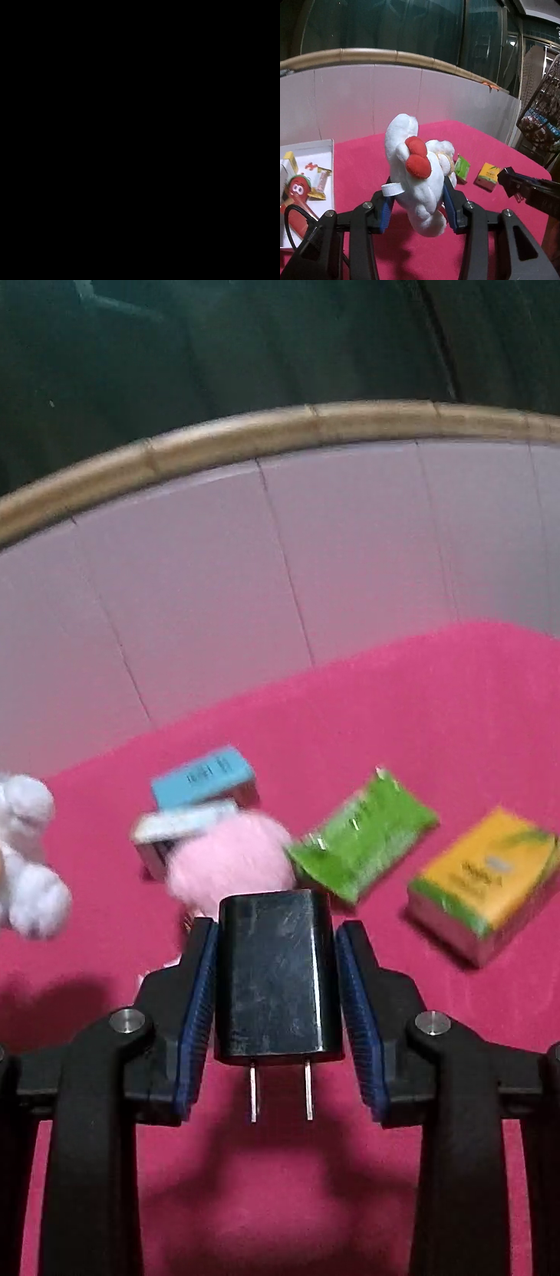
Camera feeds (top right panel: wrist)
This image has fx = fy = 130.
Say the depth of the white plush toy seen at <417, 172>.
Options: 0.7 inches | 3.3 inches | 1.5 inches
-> 3.3 inches
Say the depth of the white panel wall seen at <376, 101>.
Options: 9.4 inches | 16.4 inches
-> 16.4 inches
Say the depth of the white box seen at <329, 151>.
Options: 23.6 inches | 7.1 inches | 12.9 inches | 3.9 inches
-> 12.9 inches
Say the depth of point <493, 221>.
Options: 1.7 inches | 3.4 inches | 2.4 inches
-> 2.4 inches
